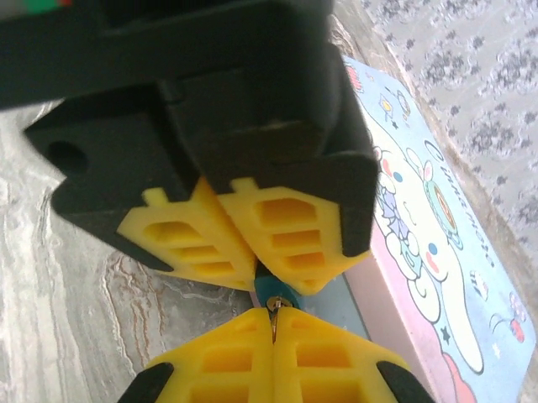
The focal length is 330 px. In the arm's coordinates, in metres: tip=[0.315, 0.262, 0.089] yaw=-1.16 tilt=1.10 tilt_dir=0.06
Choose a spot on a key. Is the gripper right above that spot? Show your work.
Key: at (276, 313)
Where the gripper would land: (181, 354)
Error right in the picture ≈ -0.004 m
Error up in the picture ≈ 0.002 m
Picture right, in the arm's axes = (cos(yaw), sin(yaw)) = (cos(-1.16), sin(-1.16)) = (0.399, -0.917)
Picture up, in the arm's axes = (-sin(yaw), cos(yaw)) = (0.917, 0.399)
Move = error right * picture right + error up * picture up = -0.004 * (0.399, -0.917) + 0.002 * (0.917, 0.399) = (0.000, 0.004) m
New position = tip + move = (0.315, 0.262) + (0.000, 0.004) = (0.315, 0.266) m
Length of the move = sqrt(0.000^2 + 0.004^2) = 0.004 m
Lined up (within 0.02 m)? 0.004 < 0.02, so yes
